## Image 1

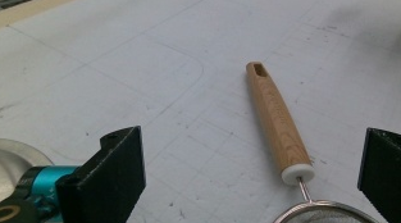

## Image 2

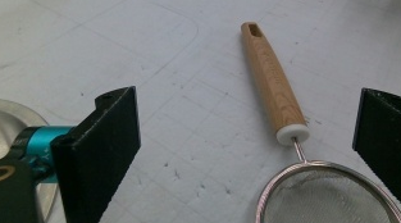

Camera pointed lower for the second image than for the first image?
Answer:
Yes
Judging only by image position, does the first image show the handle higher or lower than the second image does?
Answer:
Lower
